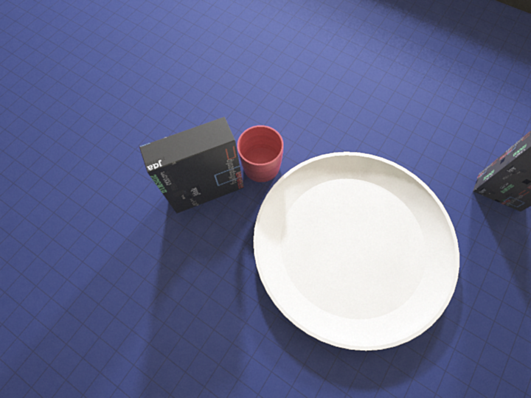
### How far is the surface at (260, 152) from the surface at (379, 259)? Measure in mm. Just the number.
186

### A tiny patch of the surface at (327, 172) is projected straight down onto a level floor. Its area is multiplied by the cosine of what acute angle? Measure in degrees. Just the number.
23

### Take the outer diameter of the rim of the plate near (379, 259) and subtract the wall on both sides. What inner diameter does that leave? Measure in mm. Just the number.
209

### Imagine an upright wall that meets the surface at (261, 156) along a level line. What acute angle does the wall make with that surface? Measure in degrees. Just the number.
90

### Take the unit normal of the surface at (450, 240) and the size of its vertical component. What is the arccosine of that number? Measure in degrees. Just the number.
39

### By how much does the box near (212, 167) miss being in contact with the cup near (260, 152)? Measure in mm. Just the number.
6

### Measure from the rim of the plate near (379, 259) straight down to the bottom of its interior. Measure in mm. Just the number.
13

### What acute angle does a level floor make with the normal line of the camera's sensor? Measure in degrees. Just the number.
67

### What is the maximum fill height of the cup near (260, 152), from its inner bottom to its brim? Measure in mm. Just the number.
43

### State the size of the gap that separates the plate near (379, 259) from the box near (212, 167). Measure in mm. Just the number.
33

